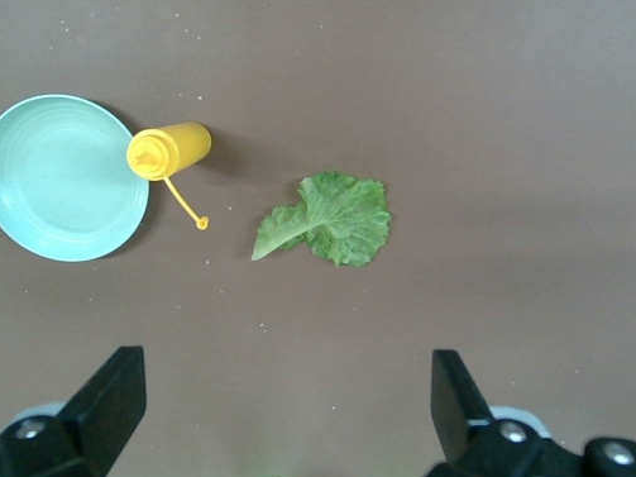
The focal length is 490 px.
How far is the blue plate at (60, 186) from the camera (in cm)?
56.7
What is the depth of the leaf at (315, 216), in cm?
59.7
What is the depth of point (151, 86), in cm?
57.1
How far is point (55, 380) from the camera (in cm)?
64.5
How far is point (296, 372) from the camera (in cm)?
64.2
